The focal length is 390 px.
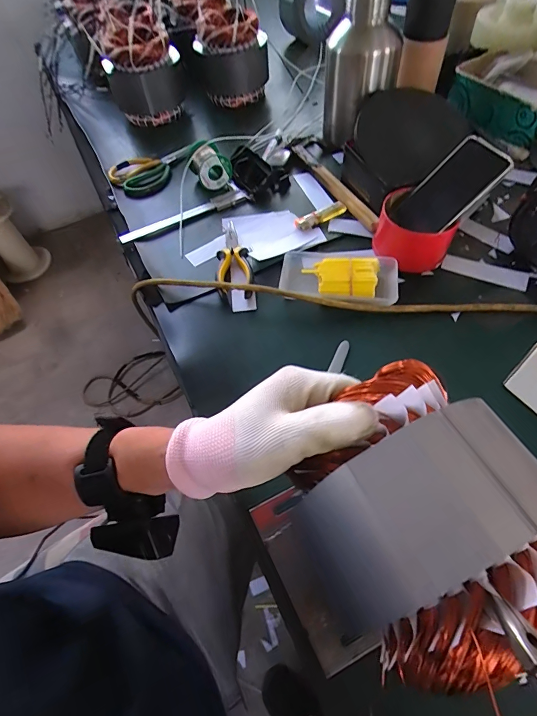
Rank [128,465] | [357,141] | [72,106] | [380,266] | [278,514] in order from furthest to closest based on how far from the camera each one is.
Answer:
[72,106], [357,141], [380,266], [278,514], [128,465]

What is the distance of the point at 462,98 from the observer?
0.758 metres

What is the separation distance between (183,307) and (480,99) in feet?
2.287

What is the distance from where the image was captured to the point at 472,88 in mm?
741

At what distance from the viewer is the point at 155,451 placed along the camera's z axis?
0.878 ft

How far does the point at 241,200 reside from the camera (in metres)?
0.673

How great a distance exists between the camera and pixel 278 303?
539mm

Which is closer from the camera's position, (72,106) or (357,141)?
(357,141)

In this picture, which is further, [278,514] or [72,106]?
[72,106]

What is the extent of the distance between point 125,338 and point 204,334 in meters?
1.088

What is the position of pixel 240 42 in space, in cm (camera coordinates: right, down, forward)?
(-5.7, -64.8, 79.6)

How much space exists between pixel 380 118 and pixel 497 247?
27.1 centimetres

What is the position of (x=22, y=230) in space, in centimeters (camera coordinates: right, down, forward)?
(-127.3, -66.0, 200.2)

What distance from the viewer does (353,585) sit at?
0.314 m

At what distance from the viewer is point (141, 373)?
1.462 m

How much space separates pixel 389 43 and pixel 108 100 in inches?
25.71

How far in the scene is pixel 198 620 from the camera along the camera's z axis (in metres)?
0.454

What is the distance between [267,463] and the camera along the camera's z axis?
0.764ft

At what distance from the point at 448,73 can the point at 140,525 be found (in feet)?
3.122

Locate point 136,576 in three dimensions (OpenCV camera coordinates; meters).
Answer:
(-0.159, 0.262, 0.466)

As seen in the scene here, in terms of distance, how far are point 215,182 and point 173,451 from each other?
57.4 centimetres

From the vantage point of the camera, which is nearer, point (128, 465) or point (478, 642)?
point (478, 642)

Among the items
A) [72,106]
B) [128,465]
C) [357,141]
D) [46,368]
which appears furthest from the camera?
[46,368]
